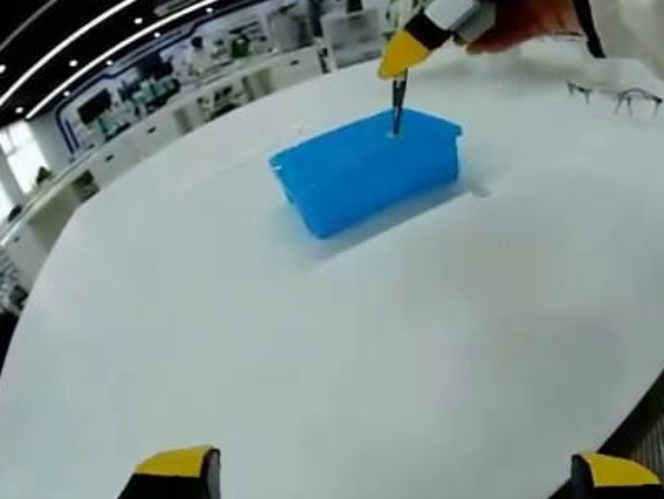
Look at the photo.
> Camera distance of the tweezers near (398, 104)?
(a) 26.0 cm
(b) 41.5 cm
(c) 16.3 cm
a
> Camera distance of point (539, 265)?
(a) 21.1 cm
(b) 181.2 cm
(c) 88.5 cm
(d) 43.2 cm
a
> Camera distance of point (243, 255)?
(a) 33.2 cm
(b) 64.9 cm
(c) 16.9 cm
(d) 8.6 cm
a
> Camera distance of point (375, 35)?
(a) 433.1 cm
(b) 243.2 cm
b
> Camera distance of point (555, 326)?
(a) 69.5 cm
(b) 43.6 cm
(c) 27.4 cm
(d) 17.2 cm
d
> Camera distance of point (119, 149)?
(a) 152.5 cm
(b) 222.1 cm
b
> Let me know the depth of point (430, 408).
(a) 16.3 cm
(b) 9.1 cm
a
